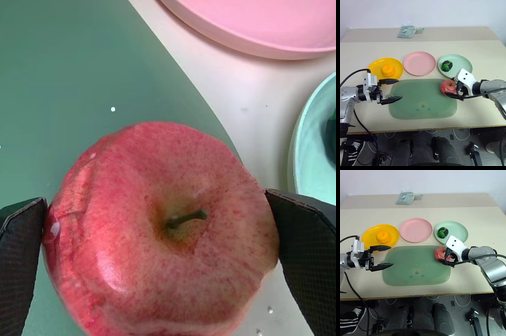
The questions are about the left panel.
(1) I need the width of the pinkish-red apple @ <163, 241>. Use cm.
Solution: 6.6 cm.
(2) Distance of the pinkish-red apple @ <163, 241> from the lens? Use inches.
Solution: 3.2 in.
